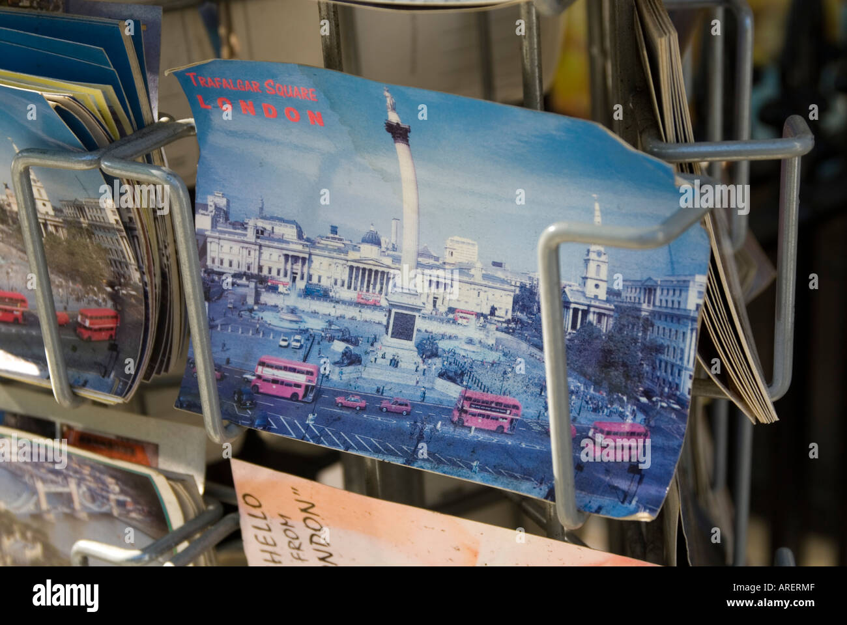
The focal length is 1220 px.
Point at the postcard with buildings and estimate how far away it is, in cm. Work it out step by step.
Location: (439, 280)
Edges: (202, 166), (685, 403)
Size in the image = sqrt((685 - 202)^2 + (403 - 166)^2) = 538 px
True size: about 14.6 cm
Distance = focal length * true size / size in the image = 1220 * 14.6 / 538 = 33.1 cm
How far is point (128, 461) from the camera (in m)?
0.39
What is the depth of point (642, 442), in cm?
31.9
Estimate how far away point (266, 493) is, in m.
0.37
